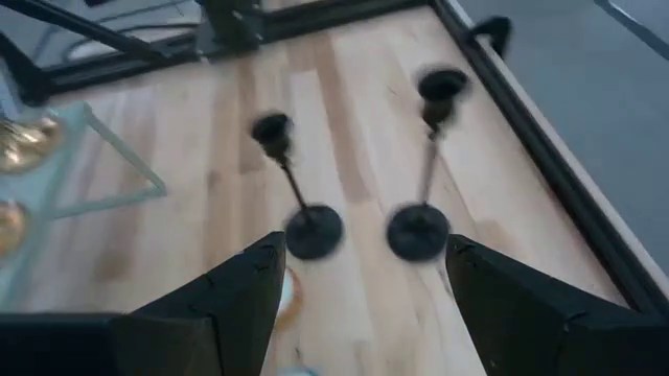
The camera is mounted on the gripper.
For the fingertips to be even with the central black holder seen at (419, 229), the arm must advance 8.7 inches.
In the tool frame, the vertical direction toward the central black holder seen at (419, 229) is down.
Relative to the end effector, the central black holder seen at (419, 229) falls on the right.
